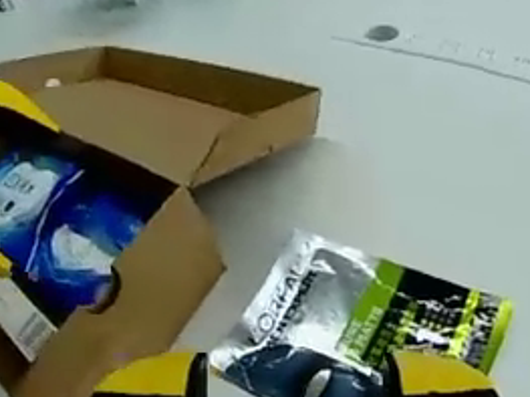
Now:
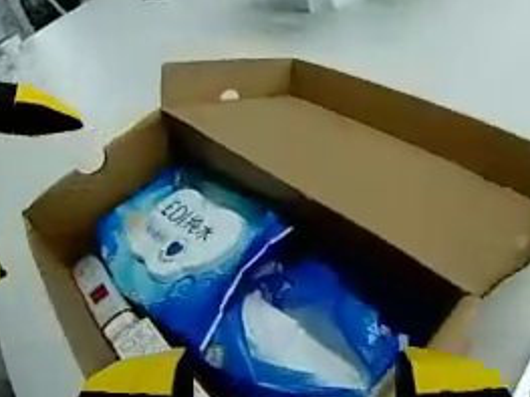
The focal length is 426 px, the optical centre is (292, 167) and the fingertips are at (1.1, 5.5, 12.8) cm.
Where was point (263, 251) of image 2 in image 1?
[62, 191]
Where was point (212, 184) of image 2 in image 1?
[38, 155]
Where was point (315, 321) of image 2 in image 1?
[99, 236]
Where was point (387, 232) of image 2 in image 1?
[139, 158]
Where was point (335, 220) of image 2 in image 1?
[105, 156]
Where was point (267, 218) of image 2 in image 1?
[67, 168]
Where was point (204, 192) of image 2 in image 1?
[33, 162]
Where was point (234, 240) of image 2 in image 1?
[46, 189]
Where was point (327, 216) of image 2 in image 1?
[106, 157]
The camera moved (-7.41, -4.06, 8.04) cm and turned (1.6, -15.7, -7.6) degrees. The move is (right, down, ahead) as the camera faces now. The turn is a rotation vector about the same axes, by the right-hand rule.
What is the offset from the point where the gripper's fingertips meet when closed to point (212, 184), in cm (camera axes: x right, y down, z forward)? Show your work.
Match in image 1: (38, 155)
Lens distortion: too large to triangulate
Estimated depth ≈ 32.9 cm
Right of the camera = (x - centre x) · depth / focal length = (212 - 292) · 32.9 / 426 = -6.2 cm
Down from the camera = (y - centre y) · depth / focal length = (184 - 167) · 32.9 / 426 = 1.3 cm
From the fingertips = (right, down, depth) - fingertips = (-6.2, 1.3, 32.9) - (1.1, 5.5, 12.8) = (-7.3, -4.2, 20.1) cm
Would the fingertips close on that exact spot? no
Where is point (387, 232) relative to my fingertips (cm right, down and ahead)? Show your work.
Match in image 1: (139, 158)
Lens distortion: too large to triangulate
Estimated depth ≈ 20.2 cm
Right of the camera ≈ 4.6 cm
Down from the camera ≈ 3.2 cm
From the fingertips = (right, down, depth) - fingertips = (4.6, 3.2, 20.2) - (1.1, 5.5, 12.8) = (3.5, -2.3, 7.4) cm
Would the fingertips close on that exact spot? no
